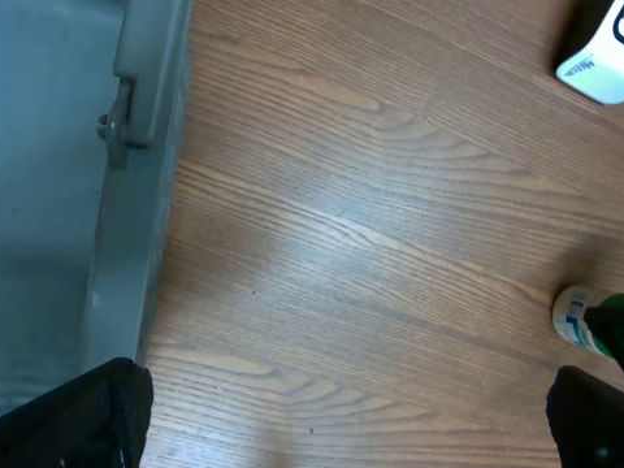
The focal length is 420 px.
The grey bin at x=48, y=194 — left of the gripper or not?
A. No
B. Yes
B
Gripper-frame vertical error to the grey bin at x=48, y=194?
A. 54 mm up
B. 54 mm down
B
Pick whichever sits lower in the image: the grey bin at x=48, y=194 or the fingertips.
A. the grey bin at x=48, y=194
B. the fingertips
B
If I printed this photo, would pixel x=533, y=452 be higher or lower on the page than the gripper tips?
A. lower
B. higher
A
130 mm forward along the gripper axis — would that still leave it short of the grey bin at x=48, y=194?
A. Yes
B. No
A
